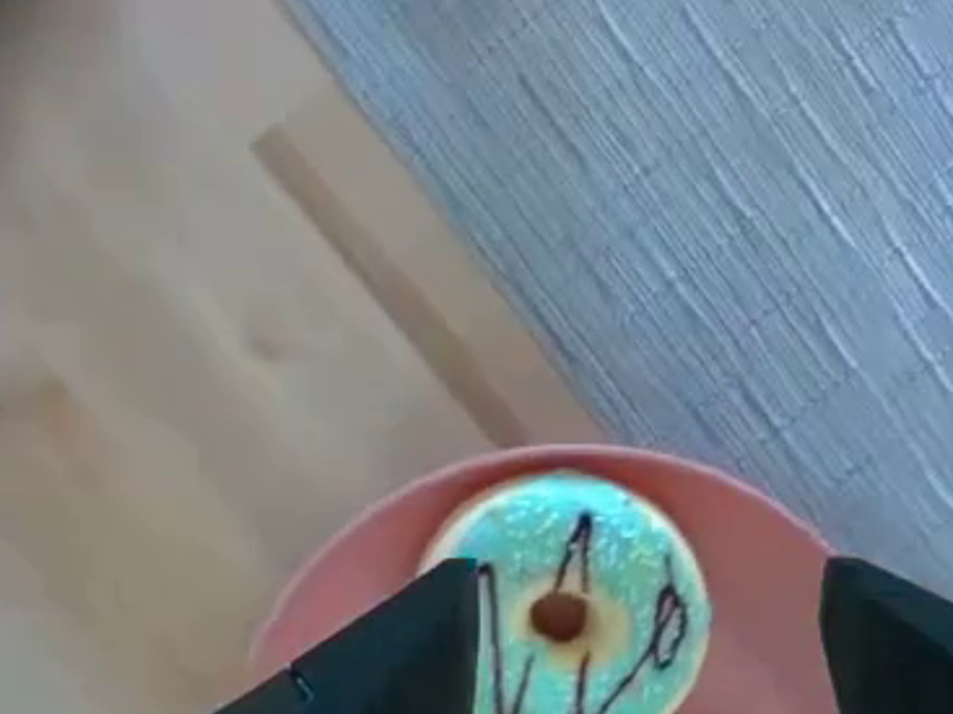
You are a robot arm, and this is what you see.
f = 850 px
### Forward gap along the tool axis between gripper tips and the green donut seen at (564, 619), in meters? Reply in plain English.
The green donut seen at (564, 619) is 0.101 metres ahead.

### Is the green donut seen at (564, 619) located on the left relative to the gripper in this image? Write 1 for yes and 0 for no.
1

